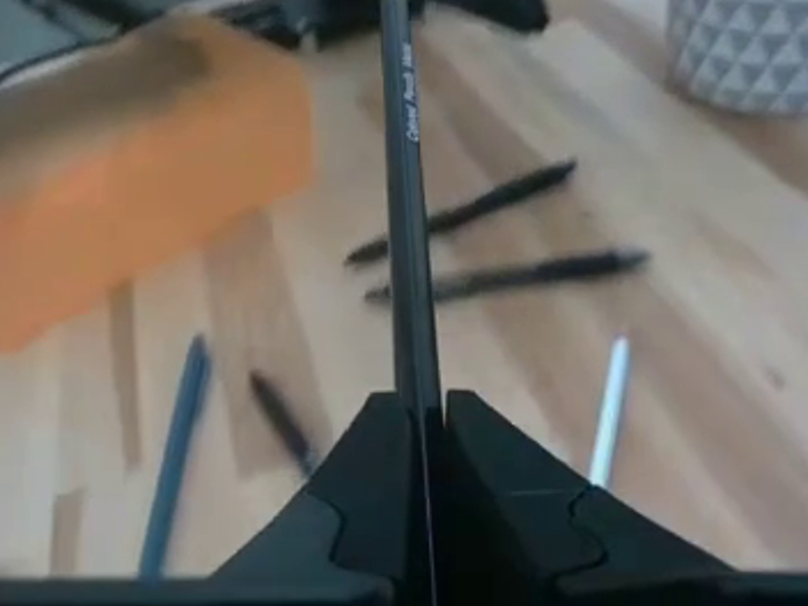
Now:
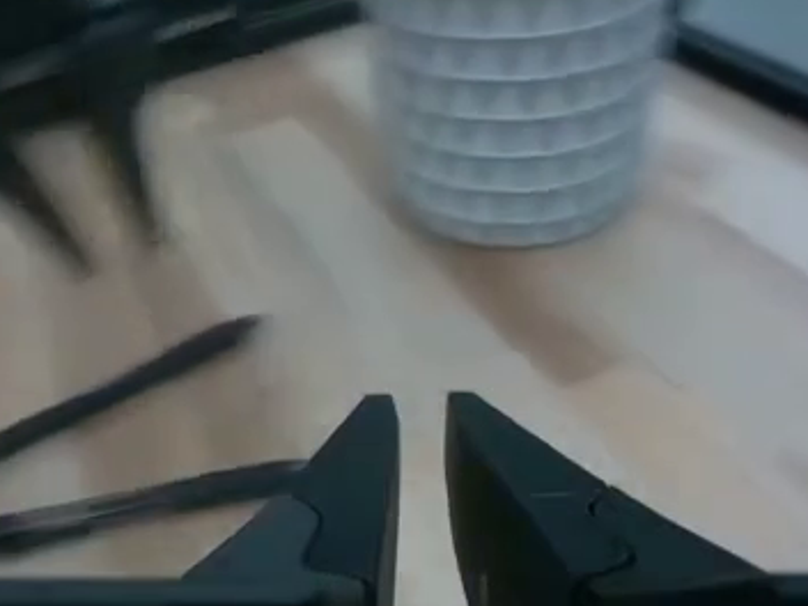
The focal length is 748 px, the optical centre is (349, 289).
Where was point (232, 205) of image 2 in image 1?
[534, 87]
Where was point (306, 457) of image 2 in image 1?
[626, 253]
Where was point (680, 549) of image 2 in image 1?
on the gripper
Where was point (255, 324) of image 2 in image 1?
[570, 169]
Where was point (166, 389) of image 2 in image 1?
[507, 210]
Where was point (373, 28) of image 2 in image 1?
out of view
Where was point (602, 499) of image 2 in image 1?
on the gripper
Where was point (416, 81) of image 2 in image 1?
out of view
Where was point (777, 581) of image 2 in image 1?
on the gripper
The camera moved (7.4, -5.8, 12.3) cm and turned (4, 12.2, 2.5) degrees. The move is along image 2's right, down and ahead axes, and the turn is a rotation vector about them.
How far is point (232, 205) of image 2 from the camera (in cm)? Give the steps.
Match in image 1: (534, 87)
Lens distortion: small
Corrected for the turn = (534, 87) rotated by (-4, -12.2, -2.5) degrees = (362, 143)
Parallax in x = 362 − 232 = 130 px
Pixels from centre = 362 − 349 = 13 px
Depth = (focal length × move right − pixels from centre × move ahead) ÷ parallax = (748 × 7.4 − 13 × 12.3) ÷ 130 = (5535.2 − 159.9) ÷ 130 = 5375.3 ÷ 130 = 41.3 cm
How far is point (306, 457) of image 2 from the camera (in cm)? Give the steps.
Match in image 1: (626, 253)
Lens distortion: small
Corrected for the turn = (626, 253) rotated by (-4, -12.2, -2.5) degrees = (455, 298)
Parallax in y = 298 − 457 = -159 px
Pixels from centre = 298 − 289 = 9 px
Depth = (focal length × move down − pixels from centre × move ahead) ÷ parallax = (748 × (-5.8) − 9 × 12.3) ÷ (-159) = (-4338.4 − 110.7) ÷ (-159) = -4449.1 ÷ (-159) = 28.0 cm
